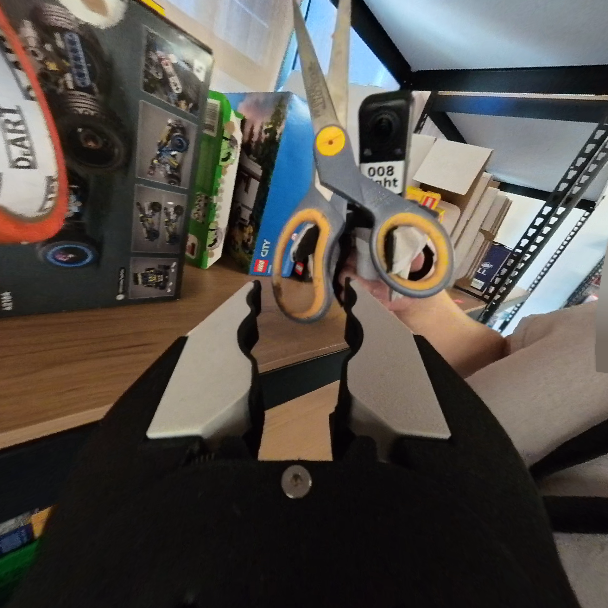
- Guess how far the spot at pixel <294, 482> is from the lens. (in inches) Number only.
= 2.1
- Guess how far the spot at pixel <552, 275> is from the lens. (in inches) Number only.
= 95.0
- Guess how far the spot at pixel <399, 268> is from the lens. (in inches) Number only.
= 5.4
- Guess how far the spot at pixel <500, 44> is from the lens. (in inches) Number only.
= 25.3
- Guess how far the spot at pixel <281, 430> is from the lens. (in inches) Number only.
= 30.1
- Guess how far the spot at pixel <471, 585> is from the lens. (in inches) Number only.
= 1.5
